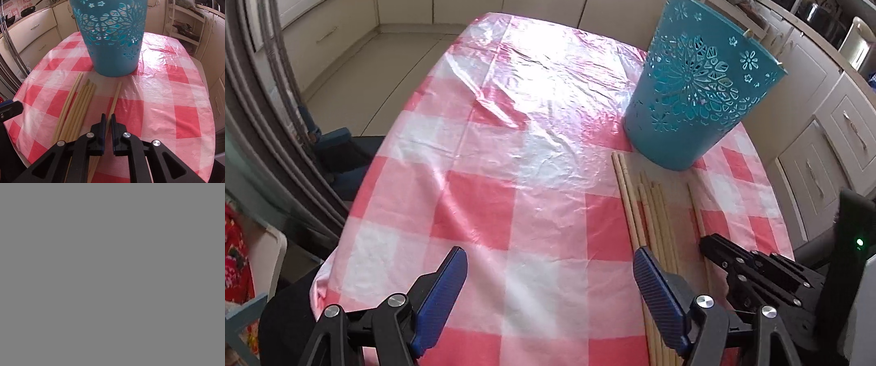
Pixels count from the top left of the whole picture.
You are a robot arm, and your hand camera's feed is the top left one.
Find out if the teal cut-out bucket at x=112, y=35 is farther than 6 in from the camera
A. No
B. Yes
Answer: A
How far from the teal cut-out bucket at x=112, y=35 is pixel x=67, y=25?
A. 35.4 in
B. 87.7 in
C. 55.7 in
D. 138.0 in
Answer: C
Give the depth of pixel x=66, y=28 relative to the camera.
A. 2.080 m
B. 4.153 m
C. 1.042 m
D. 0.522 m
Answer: C
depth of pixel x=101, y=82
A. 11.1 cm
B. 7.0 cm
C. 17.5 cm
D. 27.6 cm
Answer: C
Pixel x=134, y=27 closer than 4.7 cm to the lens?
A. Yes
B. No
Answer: B
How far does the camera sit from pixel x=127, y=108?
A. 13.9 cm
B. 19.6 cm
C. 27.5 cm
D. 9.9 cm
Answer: A
